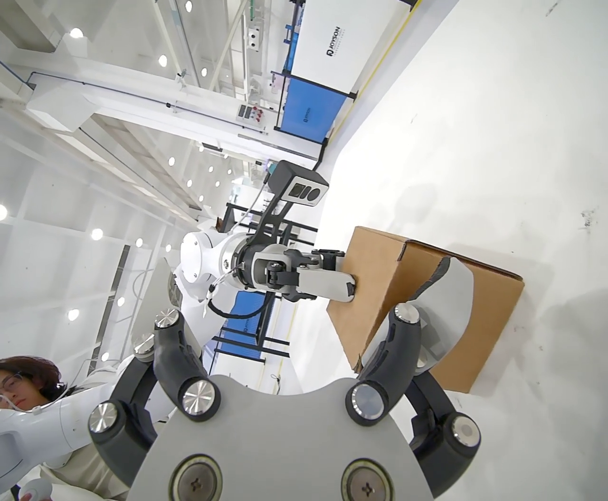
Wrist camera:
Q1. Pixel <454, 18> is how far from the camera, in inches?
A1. 9.4 in

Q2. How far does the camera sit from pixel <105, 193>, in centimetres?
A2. 360.5 cm

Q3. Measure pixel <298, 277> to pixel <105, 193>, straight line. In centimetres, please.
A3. 463.8 cm

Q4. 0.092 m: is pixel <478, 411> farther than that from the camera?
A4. yes

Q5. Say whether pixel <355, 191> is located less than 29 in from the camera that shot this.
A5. yes

